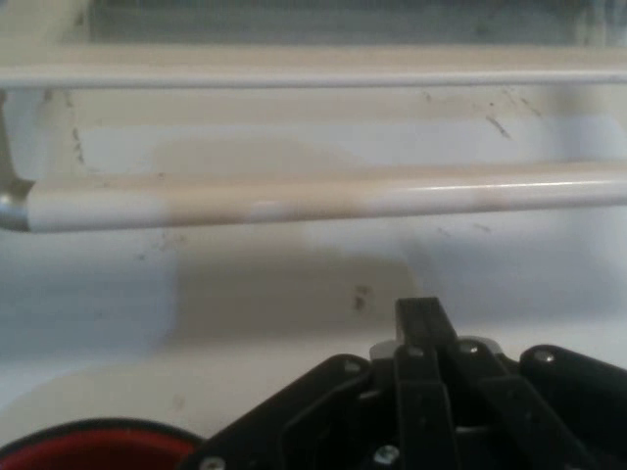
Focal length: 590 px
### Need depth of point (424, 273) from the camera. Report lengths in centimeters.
34.5 centimeters.

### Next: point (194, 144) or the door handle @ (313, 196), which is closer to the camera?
The door handle @ (313, 196).

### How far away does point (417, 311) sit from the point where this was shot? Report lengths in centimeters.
16.3 centimeters.

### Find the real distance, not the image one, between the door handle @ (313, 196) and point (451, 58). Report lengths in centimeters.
7.1 centimeters.

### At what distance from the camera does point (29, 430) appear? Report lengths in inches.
11.1 inches.

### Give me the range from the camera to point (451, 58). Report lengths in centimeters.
21.7 centimeters.

